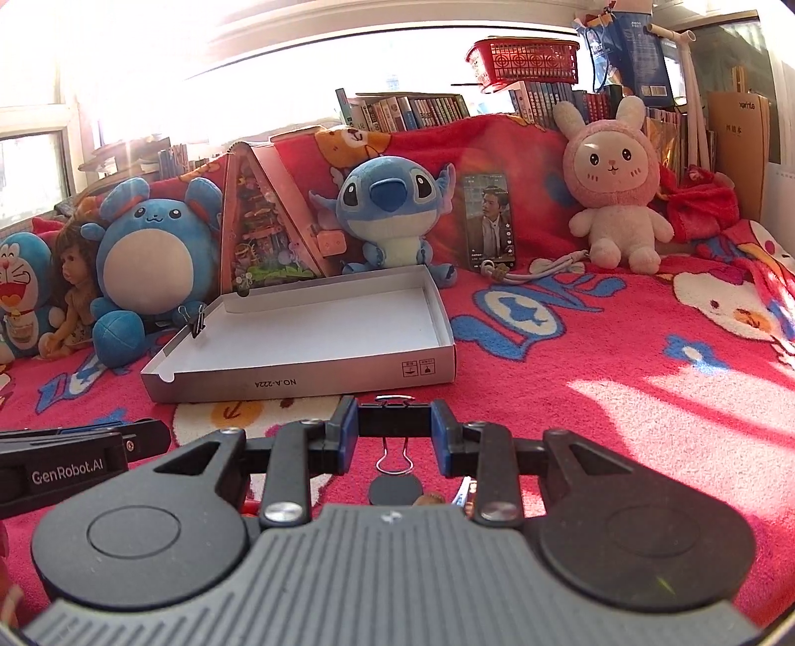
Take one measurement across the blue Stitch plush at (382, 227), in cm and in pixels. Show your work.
True size ~ 15.6 cm
Edge pixels: (381, 156), (383, 268)
Size in the image = sqrt((383 - 381)**2 + (268 - 156)**2) = 112 px
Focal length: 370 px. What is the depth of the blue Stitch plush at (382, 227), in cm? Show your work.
Distance from the camera = focal length * true size / size in the image = 370 * 15.6 / 112 = 51.5 cm
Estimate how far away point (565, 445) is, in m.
0.080
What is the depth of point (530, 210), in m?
0.575
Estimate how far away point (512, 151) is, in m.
0.554
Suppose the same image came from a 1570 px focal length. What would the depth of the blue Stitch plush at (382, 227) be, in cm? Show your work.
Distance from the camera = focal length * true size / size in the image = 1570 * 15.6 / 112 = 218.7 cm
